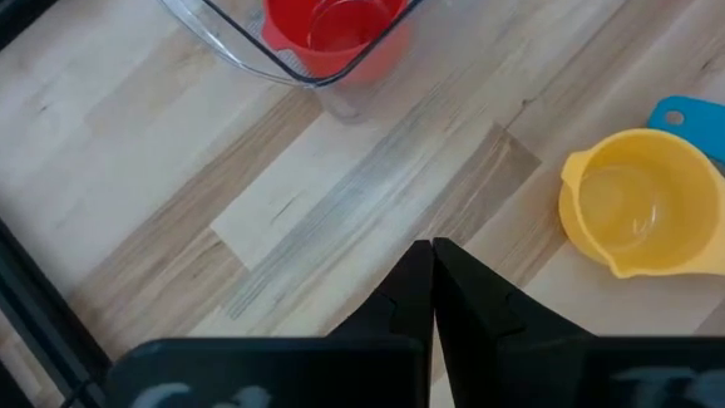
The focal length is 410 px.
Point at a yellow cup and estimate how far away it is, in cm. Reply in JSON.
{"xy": [657, 219], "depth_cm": 24.8}
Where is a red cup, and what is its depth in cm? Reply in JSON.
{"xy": [329, 18], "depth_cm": 28.9}
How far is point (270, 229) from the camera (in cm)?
27.2
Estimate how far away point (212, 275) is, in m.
0.269
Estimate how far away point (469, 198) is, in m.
0.264
